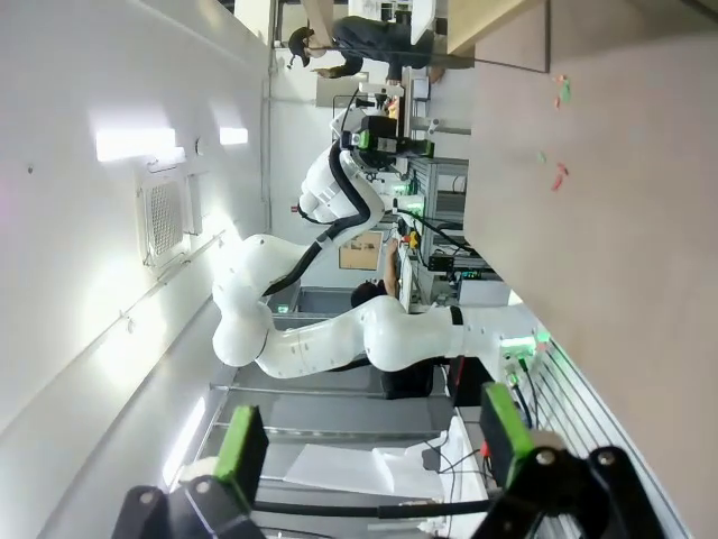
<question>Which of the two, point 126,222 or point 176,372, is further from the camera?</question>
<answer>point 176,372</answer>
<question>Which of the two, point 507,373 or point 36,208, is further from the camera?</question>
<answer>point 36,208</answer>
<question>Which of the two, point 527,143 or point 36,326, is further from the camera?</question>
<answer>point 36,326</answer>
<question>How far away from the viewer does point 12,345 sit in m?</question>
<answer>1.34 m</answer>
